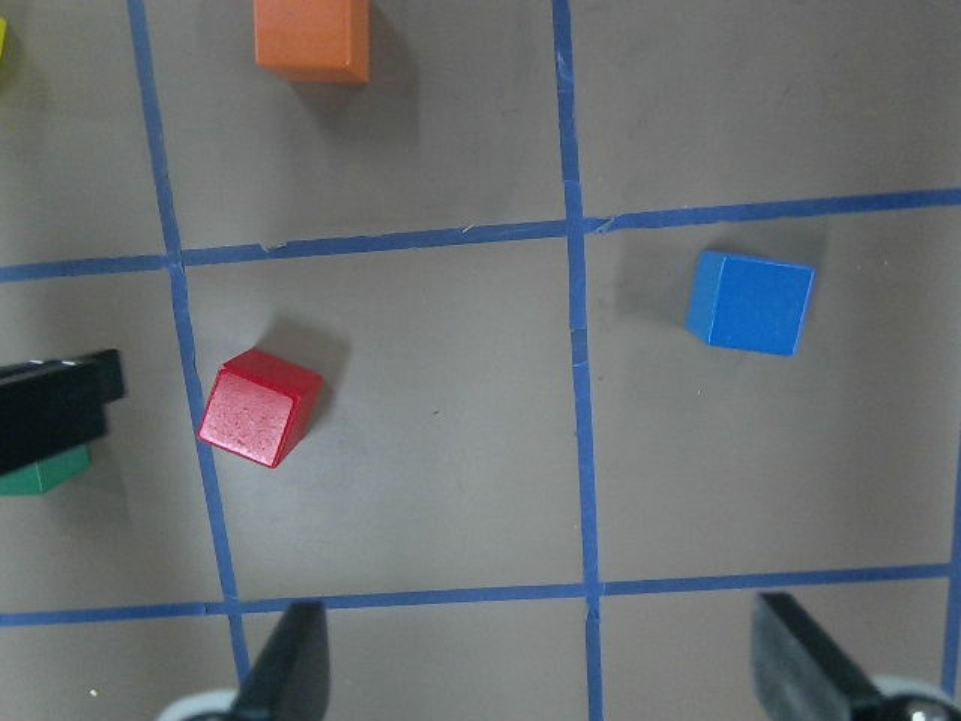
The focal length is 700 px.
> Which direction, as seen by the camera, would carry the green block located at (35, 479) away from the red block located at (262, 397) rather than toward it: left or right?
left
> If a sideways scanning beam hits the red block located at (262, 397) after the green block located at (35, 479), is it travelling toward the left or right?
right
